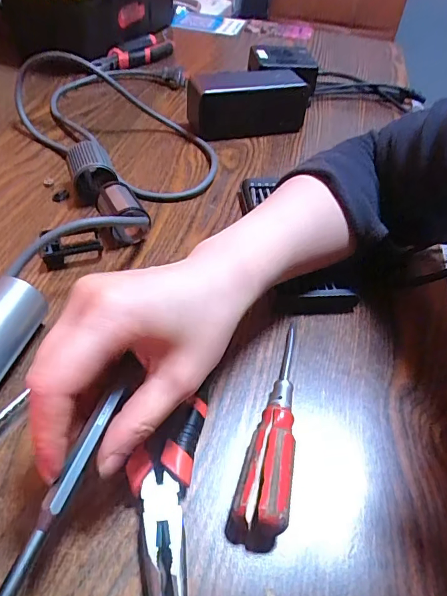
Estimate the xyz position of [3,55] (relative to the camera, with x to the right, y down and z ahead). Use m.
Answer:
(-0.310, -0.342, 0.601)

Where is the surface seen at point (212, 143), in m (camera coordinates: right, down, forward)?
(-0.012, -0.169, 0.466)

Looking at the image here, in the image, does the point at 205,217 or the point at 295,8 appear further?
the point at 295,8

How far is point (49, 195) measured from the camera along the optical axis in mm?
389

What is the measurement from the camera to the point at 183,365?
0.193 metres

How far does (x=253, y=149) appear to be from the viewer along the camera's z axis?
0.471m

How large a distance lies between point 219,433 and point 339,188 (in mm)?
180

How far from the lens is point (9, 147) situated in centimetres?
43.1

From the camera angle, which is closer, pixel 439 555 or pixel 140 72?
pixel 439 555

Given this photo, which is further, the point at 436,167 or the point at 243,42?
the point at 243,42

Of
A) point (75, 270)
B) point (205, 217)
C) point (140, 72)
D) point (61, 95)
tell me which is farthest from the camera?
point (140, 72)

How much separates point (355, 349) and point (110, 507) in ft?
0.600

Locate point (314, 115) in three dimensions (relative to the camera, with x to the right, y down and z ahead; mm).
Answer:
(119, -239, 559)

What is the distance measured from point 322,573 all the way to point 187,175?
0.345 metres

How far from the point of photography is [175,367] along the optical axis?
191 mm

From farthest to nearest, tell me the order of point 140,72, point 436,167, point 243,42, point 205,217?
1. point 243,42
2. point 140,72
3. point 205,217
4. point 436,167

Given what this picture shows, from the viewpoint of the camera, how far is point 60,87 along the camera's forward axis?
1.724 ft

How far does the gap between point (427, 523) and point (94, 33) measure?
2.305 ft

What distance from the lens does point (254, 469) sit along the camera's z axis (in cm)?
21.4

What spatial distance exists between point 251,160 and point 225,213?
10.1 cm

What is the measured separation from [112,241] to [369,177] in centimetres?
19.8

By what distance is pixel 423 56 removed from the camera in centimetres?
132.5

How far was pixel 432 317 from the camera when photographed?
310mm
